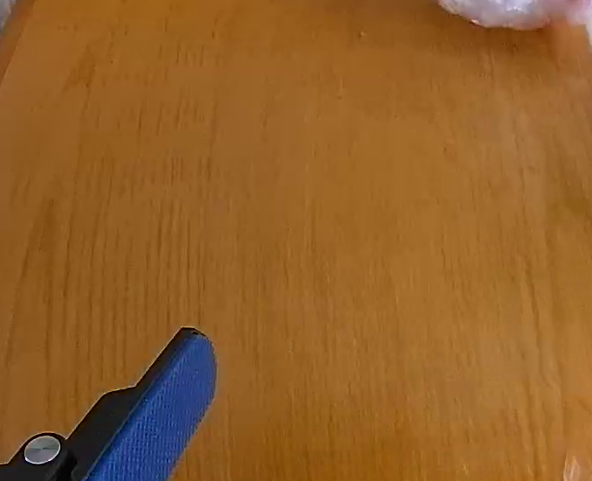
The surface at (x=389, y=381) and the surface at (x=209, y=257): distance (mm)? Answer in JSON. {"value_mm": 78}
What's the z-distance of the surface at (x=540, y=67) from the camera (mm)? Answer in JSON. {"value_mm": 215}
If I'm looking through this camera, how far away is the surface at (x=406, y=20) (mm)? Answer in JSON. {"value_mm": 232}
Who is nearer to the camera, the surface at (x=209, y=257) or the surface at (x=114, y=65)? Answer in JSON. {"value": "surface at (x=209, y=257)"}
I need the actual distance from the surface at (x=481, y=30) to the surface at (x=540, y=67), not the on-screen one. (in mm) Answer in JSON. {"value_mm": 33}
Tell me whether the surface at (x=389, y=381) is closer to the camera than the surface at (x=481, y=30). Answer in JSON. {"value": true}
